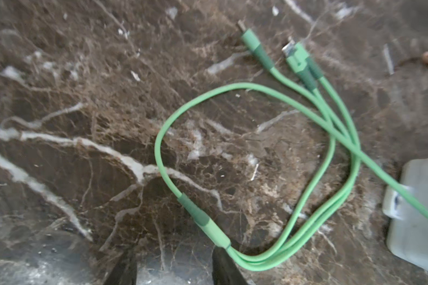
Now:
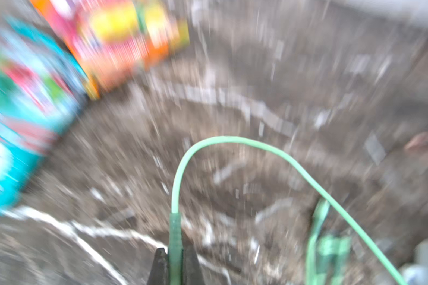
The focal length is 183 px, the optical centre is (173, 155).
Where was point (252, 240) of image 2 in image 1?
[251, 155]
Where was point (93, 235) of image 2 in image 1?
[10, 138]
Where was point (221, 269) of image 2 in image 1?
[212, 188]
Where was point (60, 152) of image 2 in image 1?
out of view
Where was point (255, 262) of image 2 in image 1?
[252, 180]
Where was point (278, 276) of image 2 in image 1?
[276, 196]
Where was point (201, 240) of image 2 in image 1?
[187, 152]
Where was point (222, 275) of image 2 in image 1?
[212, 196]
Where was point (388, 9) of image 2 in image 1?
out of view
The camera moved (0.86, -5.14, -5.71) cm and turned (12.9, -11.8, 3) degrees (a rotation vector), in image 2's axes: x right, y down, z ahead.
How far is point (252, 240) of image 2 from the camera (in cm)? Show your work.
In image 1: (251, 155)
Lens distortion: small, but non-square pixels can throw off triangulation
Estimated depth: about 17.3 cm
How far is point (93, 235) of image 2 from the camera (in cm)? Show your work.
In image 1: (10, 138)
Lens distortion: small, but non-square pixels can throw off triangulation
Estimated depth: about 17.6 cm
